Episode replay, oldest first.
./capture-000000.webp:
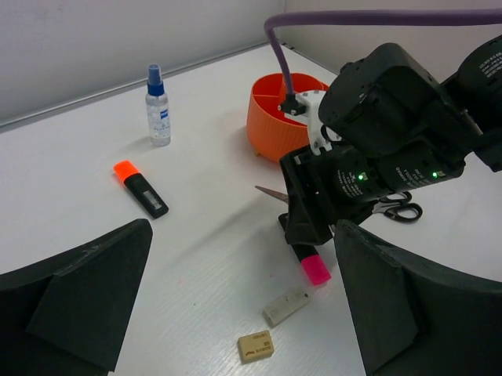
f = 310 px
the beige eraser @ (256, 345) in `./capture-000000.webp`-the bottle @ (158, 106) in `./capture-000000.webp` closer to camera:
The beige eraser.
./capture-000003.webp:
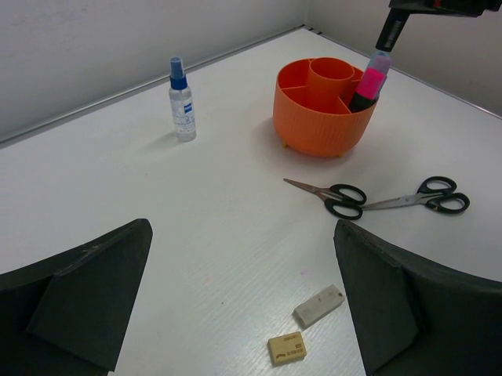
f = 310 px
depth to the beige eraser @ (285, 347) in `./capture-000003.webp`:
11 inches.
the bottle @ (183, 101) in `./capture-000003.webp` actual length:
5 inches.
